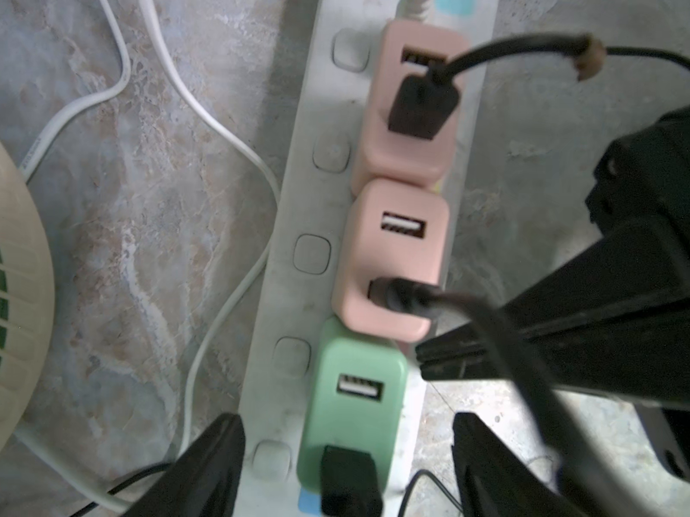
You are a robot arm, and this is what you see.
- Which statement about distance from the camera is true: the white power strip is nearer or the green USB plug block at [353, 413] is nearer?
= the green USB plug block is nearer
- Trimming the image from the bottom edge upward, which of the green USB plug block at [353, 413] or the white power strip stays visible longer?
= the white power strip
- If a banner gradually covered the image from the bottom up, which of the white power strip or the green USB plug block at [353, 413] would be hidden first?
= the green USB plug block
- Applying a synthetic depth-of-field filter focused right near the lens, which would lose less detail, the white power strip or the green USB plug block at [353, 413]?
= the green USB plug block
